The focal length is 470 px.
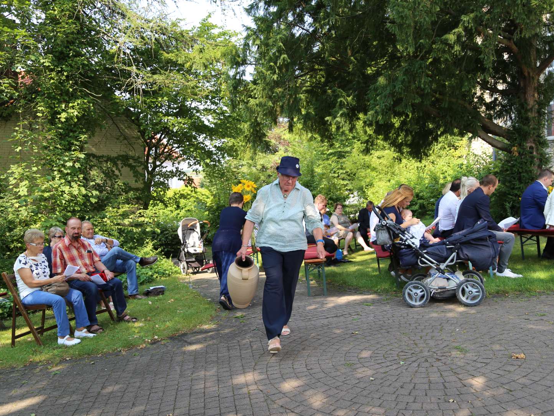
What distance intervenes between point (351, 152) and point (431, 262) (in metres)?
17.1

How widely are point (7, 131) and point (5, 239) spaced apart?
248 inches

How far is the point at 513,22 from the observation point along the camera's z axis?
10162 mm

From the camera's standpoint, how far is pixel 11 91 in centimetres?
1166

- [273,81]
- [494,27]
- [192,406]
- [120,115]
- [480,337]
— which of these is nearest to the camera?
[192,406]

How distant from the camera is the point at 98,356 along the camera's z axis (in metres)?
5.62

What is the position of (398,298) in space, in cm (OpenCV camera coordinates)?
(192, 142, 744)

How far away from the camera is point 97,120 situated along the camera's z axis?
13.6 meters

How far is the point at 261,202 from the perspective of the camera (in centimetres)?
537

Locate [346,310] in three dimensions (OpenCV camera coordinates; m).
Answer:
(1.02, 1.50, 6.89)

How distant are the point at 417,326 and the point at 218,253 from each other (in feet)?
12.1

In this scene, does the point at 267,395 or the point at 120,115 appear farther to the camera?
the point at 120,115

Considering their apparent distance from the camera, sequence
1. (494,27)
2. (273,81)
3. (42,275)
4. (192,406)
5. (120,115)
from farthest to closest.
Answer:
1. (120,115)
2. (273,81)
3. (494,27)
4. (42,275)
5. (192,406)

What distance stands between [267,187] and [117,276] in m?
6.07

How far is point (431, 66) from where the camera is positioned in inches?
400

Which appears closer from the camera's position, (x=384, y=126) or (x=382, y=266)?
(x=382, y=266)

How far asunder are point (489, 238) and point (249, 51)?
7.85m

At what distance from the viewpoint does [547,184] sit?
8842mm

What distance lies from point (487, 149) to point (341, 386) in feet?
71.9

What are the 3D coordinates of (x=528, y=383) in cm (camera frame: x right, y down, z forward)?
(203, 142, 380)

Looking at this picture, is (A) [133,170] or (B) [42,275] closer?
(B) [42,275]

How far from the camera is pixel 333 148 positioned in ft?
78.0

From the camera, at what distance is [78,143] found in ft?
39.8
